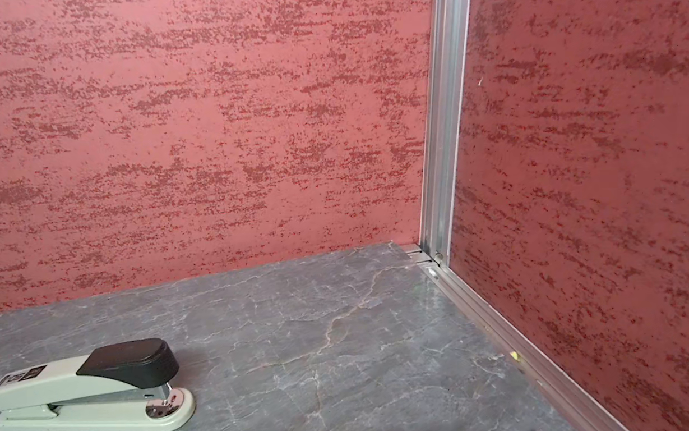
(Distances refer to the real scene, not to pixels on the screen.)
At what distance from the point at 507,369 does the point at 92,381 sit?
0.327 metres

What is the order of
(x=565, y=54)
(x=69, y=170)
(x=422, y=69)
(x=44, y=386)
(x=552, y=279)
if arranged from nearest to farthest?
(x=44, y=386), (x=565, y=54), (x=552, y=279), (x=69, y=170), (x=422, y=69)

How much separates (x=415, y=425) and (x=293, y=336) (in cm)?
14.3

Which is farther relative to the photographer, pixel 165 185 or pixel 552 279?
pixel 165 185

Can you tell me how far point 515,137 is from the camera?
0.417 metres

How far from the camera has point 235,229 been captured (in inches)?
19.29

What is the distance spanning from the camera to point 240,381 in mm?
311

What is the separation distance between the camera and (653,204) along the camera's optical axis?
287mm

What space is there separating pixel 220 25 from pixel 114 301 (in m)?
0.317

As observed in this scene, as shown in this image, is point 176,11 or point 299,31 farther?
point 299,31

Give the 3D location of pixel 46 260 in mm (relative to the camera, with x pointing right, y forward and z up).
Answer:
(-359, 433, -51)

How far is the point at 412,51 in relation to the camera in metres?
0.496

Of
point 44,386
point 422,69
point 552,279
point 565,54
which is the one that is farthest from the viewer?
point 422,69

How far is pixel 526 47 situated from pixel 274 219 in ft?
1.087

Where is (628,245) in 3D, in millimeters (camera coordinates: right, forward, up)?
(221, 308, -23)

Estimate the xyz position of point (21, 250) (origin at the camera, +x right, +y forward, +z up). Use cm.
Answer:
(-38.1, 42.1, -3.8)

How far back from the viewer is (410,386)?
0.303 m

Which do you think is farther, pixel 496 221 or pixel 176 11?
pixel 496 221

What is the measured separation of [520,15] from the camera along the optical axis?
15.49 inches

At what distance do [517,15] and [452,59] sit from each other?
99mm

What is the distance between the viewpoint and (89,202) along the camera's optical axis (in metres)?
0.428

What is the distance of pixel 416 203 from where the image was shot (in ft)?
1.853

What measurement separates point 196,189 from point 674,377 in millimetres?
481
